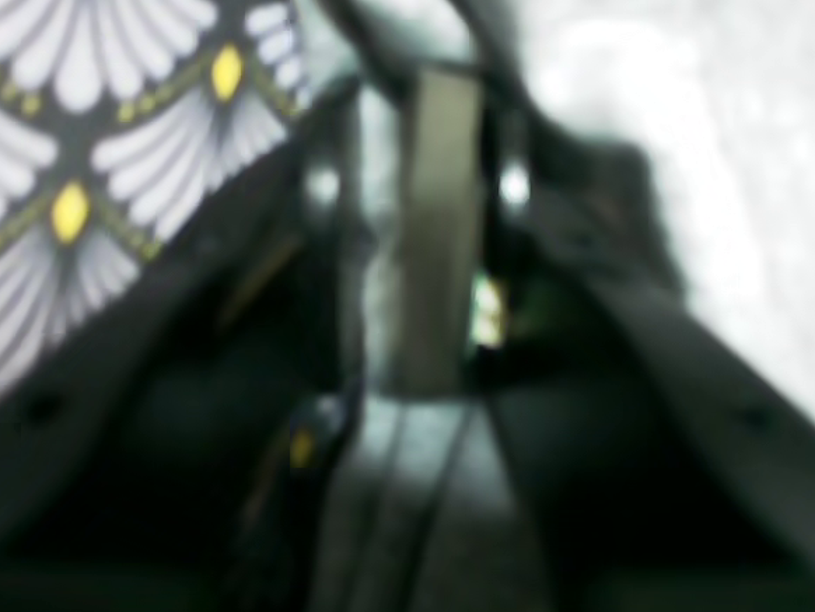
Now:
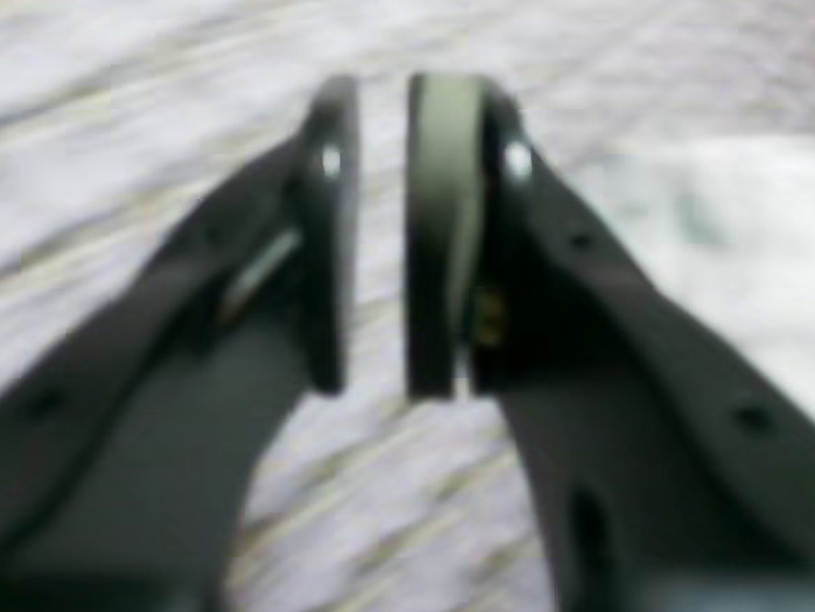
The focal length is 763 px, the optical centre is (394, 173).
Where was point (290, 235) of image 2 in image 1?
on the gripper
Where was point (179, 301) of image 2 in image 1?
on the gripper
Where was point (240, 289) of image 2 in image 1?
on the gripper
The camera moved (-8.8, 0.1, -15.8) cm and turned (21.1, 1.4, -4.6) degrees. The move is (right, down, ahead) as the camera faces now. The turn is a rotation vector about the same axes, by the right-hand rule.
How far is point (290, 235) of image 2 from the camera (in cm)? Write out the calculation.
Same point in image 1: it moves with the camera, so can't triangulate
Estimated depth ≈ 9.0 cm
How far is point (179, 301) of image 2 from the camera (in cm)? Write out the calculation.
Same point in image 1: it moves with the camera, so can't triangulate
Estimated depth ≈ 7.6 cm
